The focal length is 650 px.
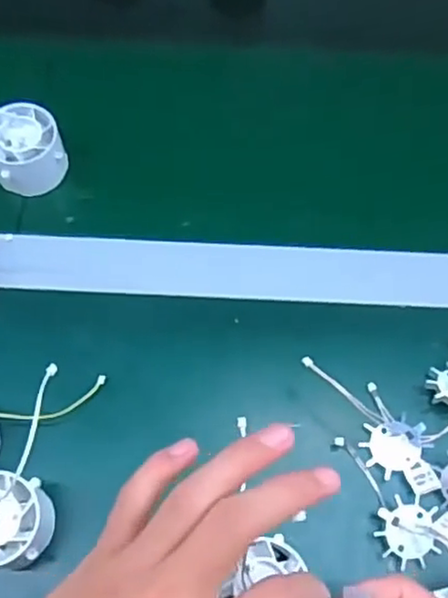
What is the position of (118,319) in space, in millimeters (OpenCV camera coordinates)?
(-67, 14, 415)

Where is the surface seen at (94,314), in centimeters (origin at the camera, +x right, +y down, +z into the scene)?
(-8.3, 1.0, 41.7)

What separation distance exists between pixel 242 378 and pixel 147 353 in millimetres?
63

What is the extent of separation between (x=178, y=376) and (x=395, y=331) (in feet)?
0.469

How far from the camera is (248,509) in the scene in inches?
9.43

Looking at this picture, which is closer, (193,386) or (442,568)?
(442,568)

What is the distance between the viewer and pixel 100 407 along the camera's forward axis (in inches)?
15.39

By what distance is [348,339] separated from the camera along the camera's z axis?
41.8cm

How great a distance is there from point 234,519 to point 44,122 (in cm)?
32.0

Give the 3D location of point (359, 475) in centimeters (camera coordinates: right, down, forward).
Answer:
(8.0, 10.5, 37.9)

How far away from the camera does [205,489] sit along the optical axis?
0.797 ft

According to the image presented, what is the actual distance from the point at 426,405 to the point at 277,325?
0.105m

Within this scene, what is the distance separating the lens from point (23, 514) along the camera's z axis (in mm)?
334

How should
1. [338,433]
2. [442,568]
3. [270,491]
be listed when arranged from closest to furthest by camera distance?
[270,491]
[442,568]
[338,433]

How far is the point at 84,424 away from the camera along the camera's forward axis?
38.5cm

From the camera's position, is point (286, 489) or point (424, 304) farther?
point (424, 304)

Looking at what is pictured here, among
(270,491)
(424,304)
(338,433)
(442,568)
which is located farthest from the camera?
(424,304)

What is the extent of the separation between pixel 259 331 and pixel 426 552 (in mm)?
165

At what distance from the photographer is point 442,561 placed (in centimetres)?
35.3

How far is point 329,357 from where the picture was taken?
412 millimetres

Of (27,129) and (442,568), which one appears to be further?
(27,129)

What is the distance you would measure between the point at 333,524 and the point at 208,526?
0.520ft

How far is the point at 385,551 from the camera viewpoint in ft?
1.179
